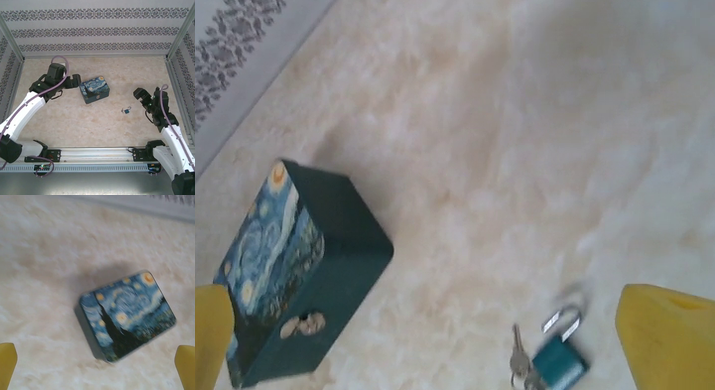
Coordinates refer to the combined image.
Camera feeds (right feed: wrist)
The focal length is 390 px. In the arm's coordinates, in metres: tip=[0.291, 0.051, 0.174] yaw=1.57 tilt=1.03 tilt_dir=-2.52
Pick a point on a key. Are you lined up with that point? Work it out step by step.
Key: at (518, 361)
Where the gripper would land, going straight down: (641, 294)
Error right in the image ≈ -0.078 m
Error up in the image ≈ -0.041 m
Image right, in the arm's axes = (cos(yaw), sin(yaw)) = (cos(1.57), sin(1.57)) = (0.001, 1.000)
Image up, in the arm's axes = (-sin(yaw), cos(yaw)) = (-1.000, 0.001)
Move = error right × image right + error up × image up = -0.078 × (0.001, 1.000) + (-0.041) × (-1.000, 0.001) = (0.041, -0.078) m
New position = tip + move = (0.291, 0.051) + (0.041, -0.078) = (0.332, -0.027) m
Length of the move = √(0.041² + (-0.078)²) = 0.088 m
Lined up (within 0.02 m)? 0.088 ≥ 0.02, so no
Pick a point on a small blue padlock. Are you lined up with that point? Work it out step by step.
Small blue padlock: at (559, 363)
Where the gripper would land, going straight down: (641, 294)
Error right in the image ≈ -0.047 m
Error up in the image ≈ -0.038 m
Image right, in the arm's axes = (cos(yaw), sin(yaw)) = (cos(1.57), sin(1.57)) = (0.001, 1.000)
Image up, in the arm's axes = (-sin(yaw), cos(yaw)) = (-1.000, 0.001)
Move = error right × image right + error up × image up = -0.047 × (0.001, 1.000) + (-0.038) × (-1.000, 0.001) = (0.038, -0.047) m
New position = tip + move = (0.291, 0.051) + (0.038, -0.047) = (0.329, 0.004) m
Length of the move = √(0.038² + (-0.047)²) = 0.060 m
Lined up (within 0.02 m)? 0.060 ≥ 0.02, so no
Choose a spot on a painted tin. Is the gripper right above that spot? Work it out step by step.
Painted tin: at (303, 277)
Where the gripper would land, going straight down: (641, 294)
Error right in the image ≈ -0.214 m
Error up in the image ≈ 0.012 m
Image right, in the arm's axes = (cos(yaw), sin(yaw)) = (cos(1.57), sin(1.57)) = (0.001, 1.000)
Image up, in the arm's axes = (-sin(yaw), cos(yaw)) = (-1.000, 0.001)
Move = error right × image right + error up × image up = -0.214 × (0.001, 1.000) + 0.012 × (-1.000, 0.001) = (-0.012, -0.214) m
New position = tip + move = (0.291, 0.051) + (-0.012, -0.214) = (0.279, -0.163) m
Length of the move = √((-0.012)² + (-0.214)²) = 0.214 m
Lined up (within 0.02 m)? 0.214 ≥ 0.02, so no
